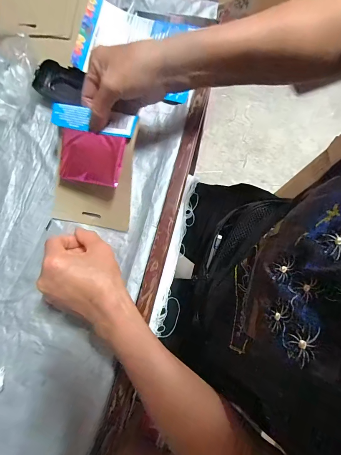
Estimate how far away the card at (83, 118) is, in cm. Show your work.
Endpoints: (51, 113), (135, 127)
True span ≈ 10.8 cm
Span in the image = √((135 - 51)² + (127 - 113)²) = 85 px
Focal length ≈ 260 px
Distance from the camera = focal length × true span / span in the image = 260 × 10.8 / 85 = 33.0 cm
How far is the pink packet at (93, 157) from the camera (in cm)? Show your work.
Endpoints: (60, 153), (122, 163)
True span ≈ 8.0 cm
Span in the image = √((122 - 60)² + (163 - 153)²) = 63 px
Distance from the camera = focal length × true span / span in the image = 260 × 8.0 / 63 = 33.0 cm
